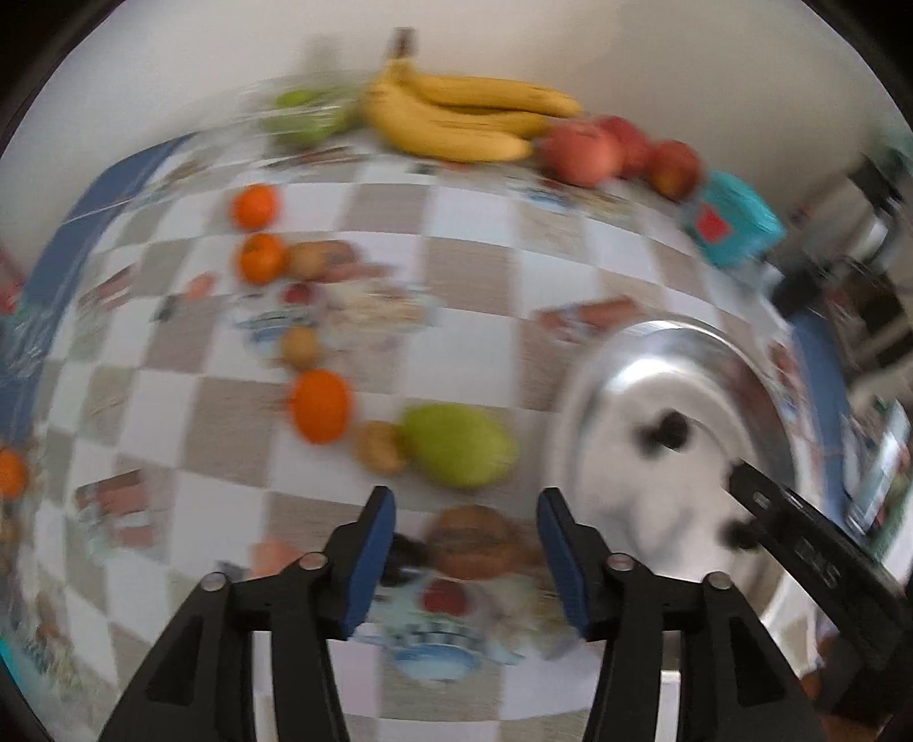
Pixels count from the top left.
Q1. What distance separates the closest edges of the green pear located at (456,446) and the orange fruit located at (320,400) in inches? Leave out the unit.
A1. 1.0

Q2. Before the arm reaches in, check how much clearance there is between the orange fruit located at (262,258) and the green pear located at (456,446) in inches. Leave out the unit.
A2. 5.2

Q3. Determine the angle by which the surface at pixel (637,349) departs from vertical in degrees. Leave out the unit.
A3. 33

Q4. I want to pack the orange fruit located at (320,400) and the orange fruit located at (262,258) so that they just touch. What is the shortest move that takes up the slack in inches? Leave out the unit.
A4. 3.5

